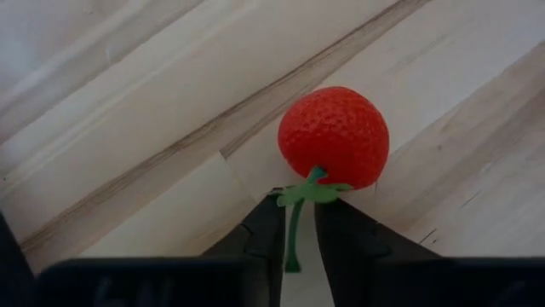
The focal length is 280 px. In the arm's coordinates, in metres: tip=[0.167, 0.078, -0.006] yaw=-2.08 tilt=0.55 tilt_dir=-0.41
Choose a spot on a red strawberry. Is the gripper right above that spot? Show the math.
Red strawberry: pixel (334, 136)
Where the gripper would land: (299, 204)
Error right in the picture: about 0.012 m
Error up in the picture: about 0.022 m
Picture right, in the arm's axes = (cos(yaw), sin(yaw)) = (cos(-2.08), sin(-2.08)) = (-0.487, -0.873)
Picture up, in the arm's axes = (-sin(yaw), cos(yaw)) = (0.873, -0.487)
Move = error right * picture right + error up * picture up = 0.012 * (-0.487, -0.873) + 0.022 * (0.873, -0.487) = (0.013, -0.021) m
Goal = tip + move = (0.167, 0.078) + (0.013, -0.021) = (0.180, 0.057) m
Distance to move = sqrt(0.013^2 + (-0.021)^2) = 0.025 m
Lined up (within 0.02 m)? 0.025 >= 0.02, so no
